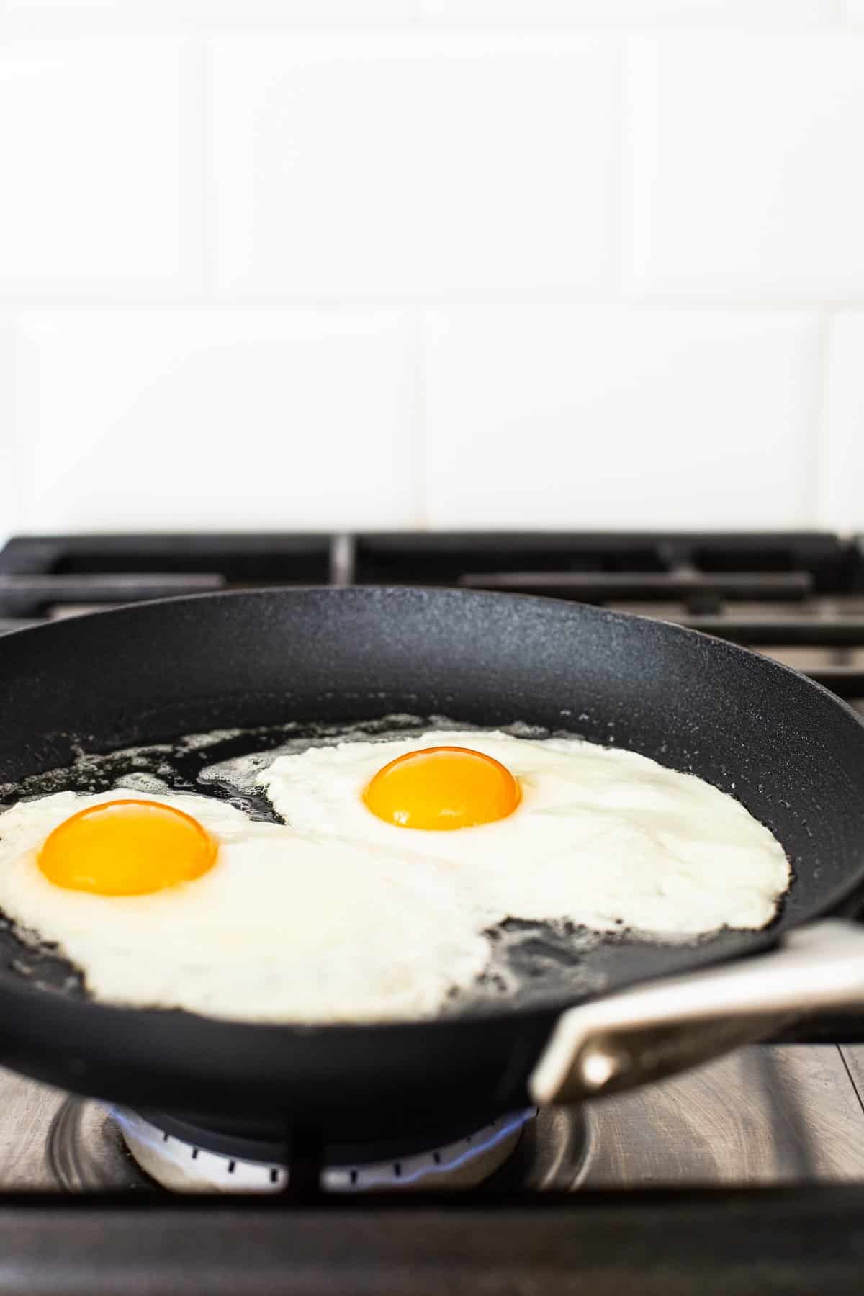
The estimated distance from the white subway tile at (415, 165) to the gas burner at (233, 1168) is 0.380 m.
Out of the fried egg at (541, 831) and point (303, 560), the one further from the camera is point (303, 560).
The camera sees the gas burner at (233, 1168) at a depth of 0.385 m.
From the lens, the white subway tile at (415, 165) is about 0.646 m away.
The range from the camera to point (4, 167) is 0.646 m.
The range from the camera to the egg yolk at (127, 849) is 0.418 m.
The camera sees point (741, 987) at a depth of 0.323 m.
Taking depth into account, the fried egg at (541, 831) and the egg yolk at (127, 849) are 0.101 m apart.
